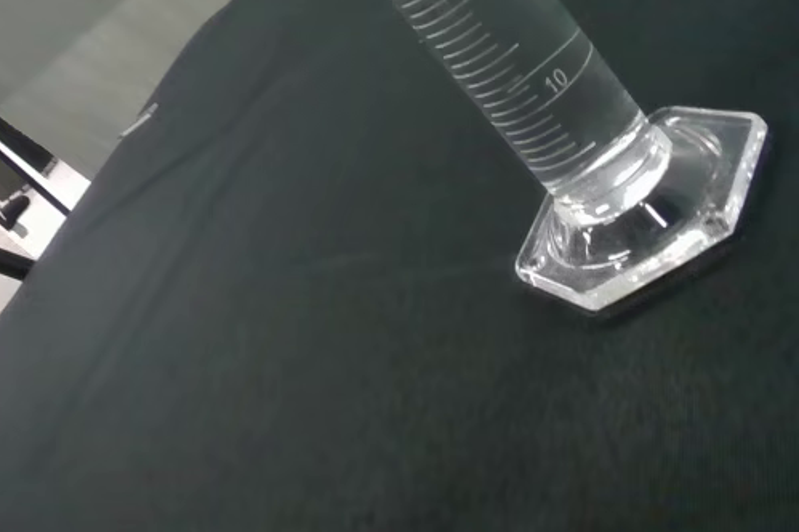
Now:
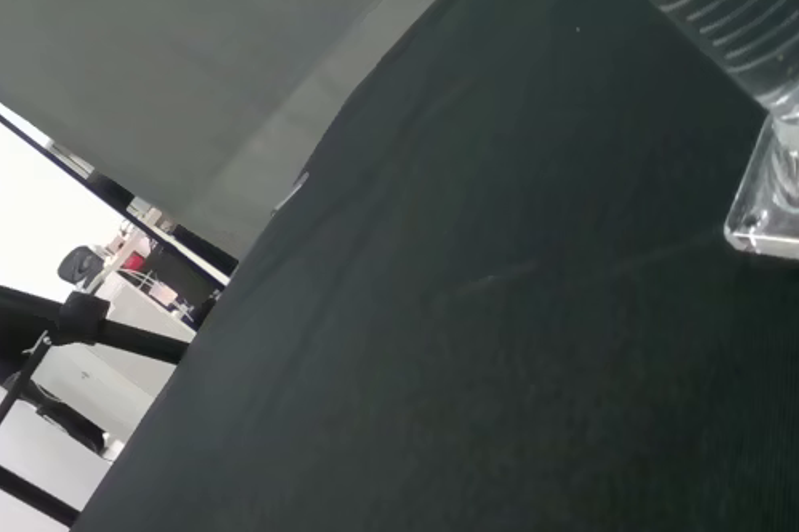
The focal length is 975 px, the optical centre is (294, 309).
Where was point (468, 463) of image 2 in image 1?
[323, 410]
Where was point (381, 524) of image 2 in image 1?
[252, 450]
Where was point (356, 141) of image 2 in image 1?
[210, 86]
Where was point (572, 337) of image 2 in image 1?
[405, 322]
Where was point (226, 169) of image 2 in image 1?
[52, 66]
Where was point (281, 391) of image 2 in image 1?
[147, 327]
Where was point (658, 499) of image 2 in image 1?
[457, 447]
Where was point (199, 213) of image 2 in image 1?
[21, 107]
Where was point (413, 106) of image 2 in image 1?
[269, 67]
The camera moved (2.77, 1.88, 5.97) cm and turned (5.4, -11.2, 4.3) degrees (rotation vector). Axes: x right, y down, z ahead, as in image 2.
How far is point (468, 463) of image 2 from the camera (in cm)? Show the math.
Match in image 1: (323, 410)
Lens distortion: small
Corrected for the turn = (323, 410) rotated by (-5.4, 11.2, -4.3) degrees = (531, 498)
Shift in x = 531 - 468 = 63 px
Pixels from centre = 531 - 294 = 237 px
Depth = (focal length × move right - pixels from centre × move ahead) / shift = (975 × 2.77 - 237 × 5.97) / 63 = (2700.75 - 1414.89) / 63 = 1285.86 / 63 = 20.4 cm
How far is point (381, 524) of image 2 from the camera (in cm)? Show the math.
Match in image 1: (252, 450)
Lens distortion: small
Corrected for the turn = (252, 450) rotated by (-5.4, 11.2, -4.3) degrees = (459, 543)
Shift in x = 459 - 381 = 78 px
Pixels from centre = 459 - 294 = 165 px
Depth = (focal length × move right - pixels from centre × move ahead) / shift = (975 × 2.77 - 165 × 5.97) / 78 = (2700.75 - 985.05) / 78 = 1715.7 / 78 = 22.0 cm
